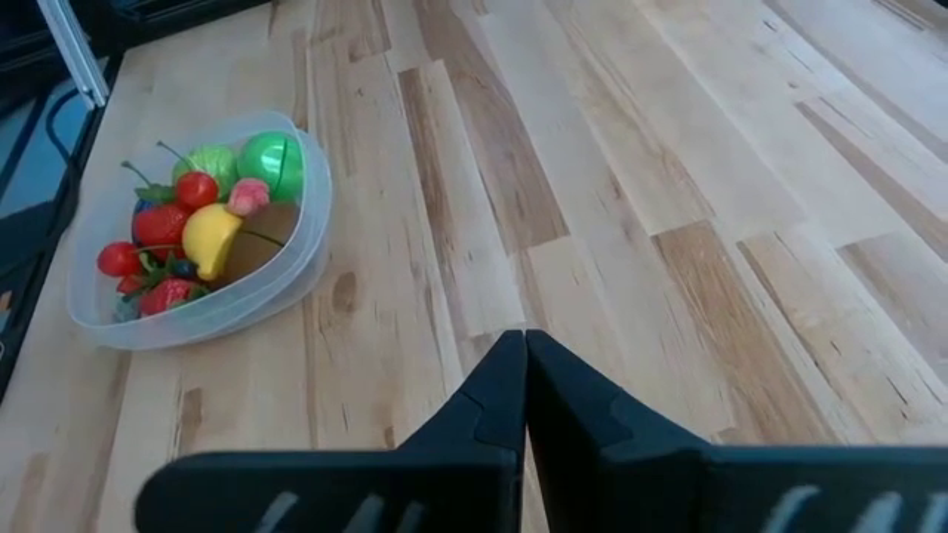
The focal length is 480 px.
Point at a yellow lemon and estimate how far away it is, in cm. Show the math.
Position in the image: (212, 227)
Edges: (197, 264), (221, 205)
Size in the image = sqrt((221 - 197)^2 + (264 - 205)^2) = 64 px
Real size ≈ 4.1 cm
Depth = focal length * real size / size in the image = 480 * 4.1 / 64 = 30.7 cm
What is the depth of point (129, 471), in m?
0.28
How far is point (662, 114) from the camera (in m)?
0.35
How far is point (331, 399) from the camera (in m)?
0.28
